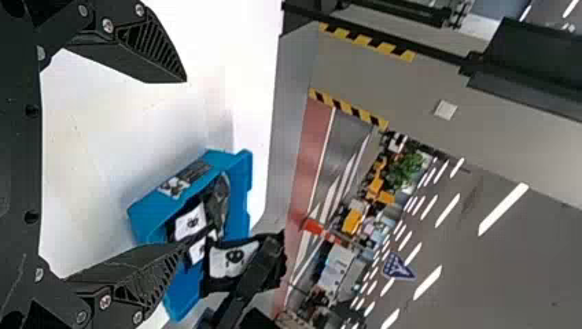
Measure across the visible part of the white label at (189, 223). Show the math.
Real span ≈ 6.2 cm
Edge pixels: (175, 234), (204, 213)
Span in the image = √((204 − 175)² + (234 − 213)²) = 36 px
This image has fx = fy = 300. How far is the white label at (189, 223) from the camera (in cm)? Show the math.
Depth = focal length × real span ÷ span in the image = 300 × 6.2 ÷ 36 = 51.7 cm
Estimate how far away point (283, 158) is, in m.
3.105
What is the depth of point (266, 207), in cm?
346.4
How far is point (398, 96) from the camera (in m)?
2.390
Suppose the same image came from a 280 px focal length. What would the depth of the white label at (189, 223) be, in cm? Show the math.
Depth = focal length × real span ÷ span in the image = 280 × 6.2 ÷ 36 = 48.2 cm
